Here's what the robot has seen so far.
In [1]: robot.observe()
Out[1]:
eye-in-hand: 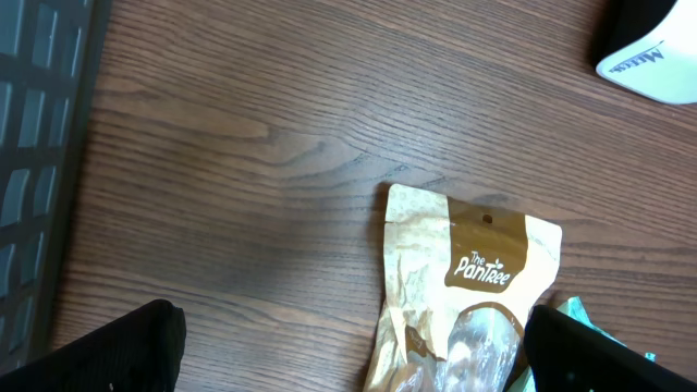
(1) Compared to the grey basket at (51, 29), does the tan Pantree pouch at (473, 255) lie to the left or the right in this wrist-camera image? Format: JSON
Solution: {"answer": "right"}
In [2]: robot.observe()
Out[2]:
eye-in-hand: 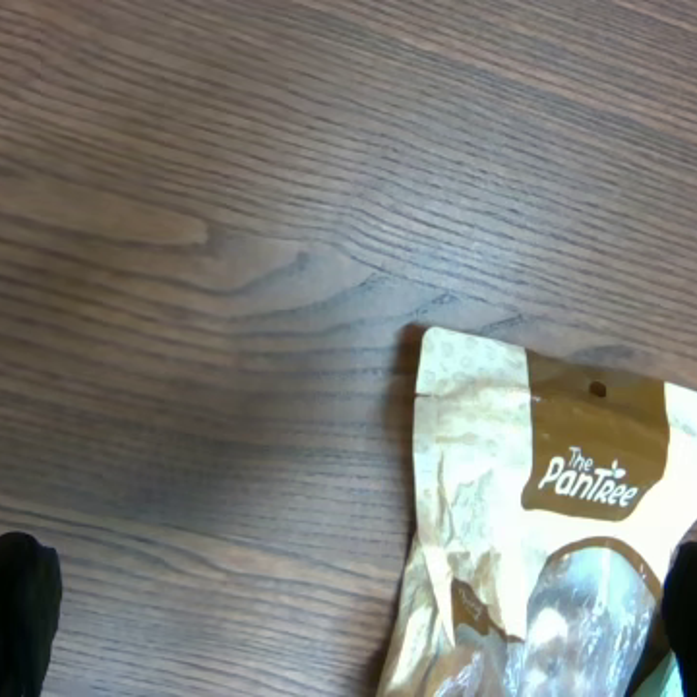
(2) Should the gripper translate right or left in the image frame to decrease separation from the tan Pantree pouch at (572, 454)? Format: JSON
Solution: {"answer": "right"}
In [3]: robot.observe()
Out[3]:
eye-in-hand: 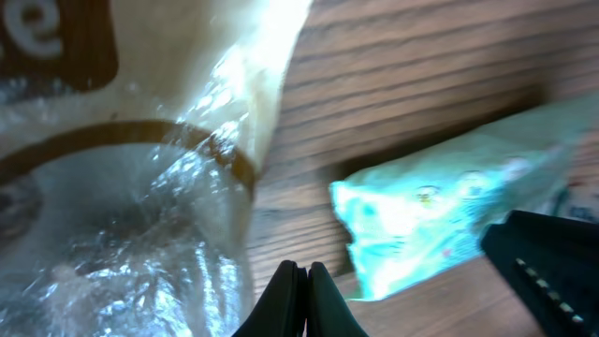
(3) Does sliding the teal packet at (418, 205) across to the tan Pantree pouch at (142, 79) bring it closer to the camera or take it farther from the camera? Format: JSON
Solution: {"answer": "closer"}
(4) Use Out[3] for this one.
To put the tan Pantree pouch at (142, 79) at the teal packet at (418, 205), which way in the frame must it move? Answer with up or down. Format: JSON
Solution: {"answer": "down"}
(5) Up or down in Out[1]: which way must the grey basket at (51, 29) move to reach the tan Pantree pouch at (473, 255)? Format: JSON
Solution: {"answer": "down"}
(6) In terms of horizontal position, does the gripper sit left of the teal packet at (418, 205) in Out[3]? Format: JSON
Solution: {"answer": true}
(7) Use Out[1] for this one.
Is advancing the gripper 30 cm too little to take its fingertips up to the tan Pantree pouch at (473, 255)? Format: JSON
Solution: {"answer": false}
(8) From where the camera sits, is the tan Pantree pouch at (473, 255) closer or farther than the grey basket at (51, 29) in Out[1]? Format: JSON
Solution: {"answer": "farther"}
